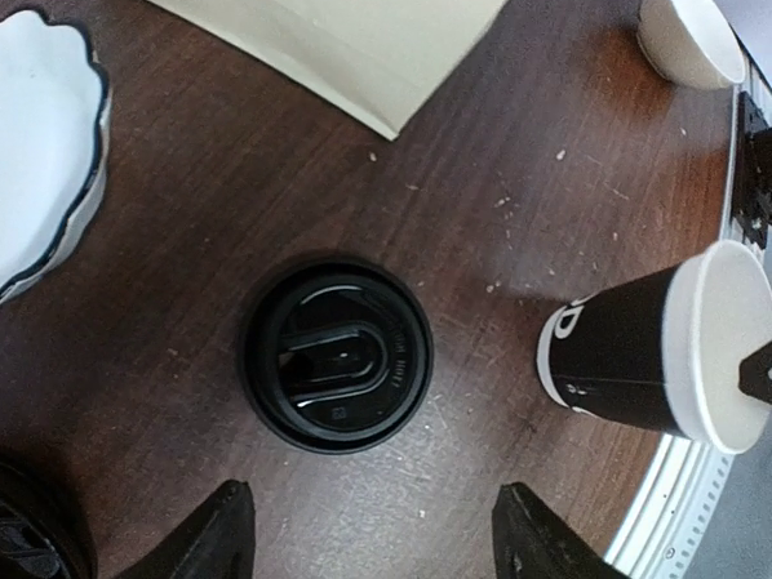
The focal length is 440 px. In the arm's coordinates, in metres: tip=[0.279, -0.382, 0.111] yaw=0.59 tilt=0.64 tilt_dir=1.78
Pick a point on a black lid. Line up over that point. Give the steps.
Black lid: pixel (337, 347)
Going straight down, the gripper lands at: (323, 441)
Error right in the image ~ 0.006 m
Error up in the image ~ 0.039 m
Image right, in the arm's axes = (cos(yaw), sin(yaw)) = (cos(0.59), sin(0.59)) = (0.831, 0.556)
Image up, in the arm's axes = (-sin(yaw), cos(yaw)) = (-0.556, 0.831)
Move = error right * image right + error up * image up = 0.006 * (0.831, 0.556) + 0.039 * (-0.556, 0.831) = (-0.017, 0.036) m
Goal = tip + move = (0.279, -0.382) + (-0.017, 0.036) = (0.262, -0.346) m
Distance to move = sqrt((-0.017)**2 + 0.036**2) = 0.040 m
Lined up before the move (within 0.02 m)? 0.040 >= 0.02, so no
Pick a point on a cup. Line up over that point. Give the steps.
Cup: pixel (644, 353)
Going straight down, the gripper lands at: (323, 441)
Error right in the image ~ 0.112 m
Error up in the image ~ 0.034 m
Image right, in the arm's axes = (cos(yaw), sin(yaw)) = (cos(0.59), sin(0.59)) = (0.831, 0.556)
Image up, in the arm's axes = (-sin(yaw), cos(yaw)) = (-0.556, 0.831)
Move = error right * image right + error up * image up = 0.112 * (0.831, 0.556) + 0.034 * (-0.556, 0.831) = (0.074, 0.091) m
Goal = tip + move = (0.279, -0.382) + (0.074, 0.091) = (0.353, -0.291) m
Distance to move = sqrt(0.074**2 + 0.091**2) = 0.117 m
Lined up before the move (within 0.02 m)? 0.117 >= 0.02, so no
